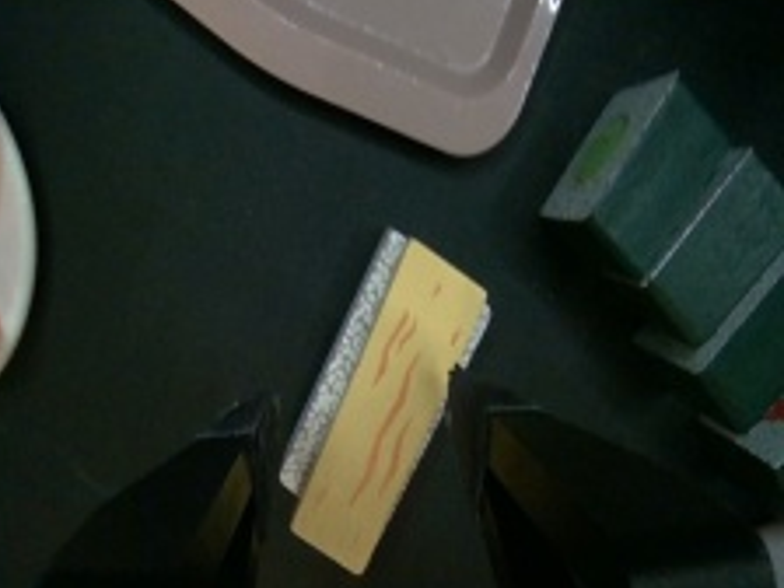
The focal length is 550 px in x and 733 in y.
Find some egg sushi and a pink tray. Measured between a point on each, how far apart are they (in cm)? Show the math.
Egg sushi: pixel (390, 446), depth ≈ 15.7 cm
Pink tray: pixel (344, 1), depth ≈ 16.4 cm
Offset in the image plane ≈ 9.9 cm
Depth offset = 16.4 − 15.7 = 0.7 cm
Straight-line distance = √(offset in the image plane² + depth offset²) = √(9.9² + 0.7²) = 9.9 cm
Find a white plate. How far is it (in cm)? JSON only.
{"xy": [15, 271], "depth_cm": 16.6}
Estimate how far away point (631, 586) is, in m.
0.071
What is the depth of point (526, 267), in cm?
17.7
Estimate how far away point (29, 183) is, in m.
0.175
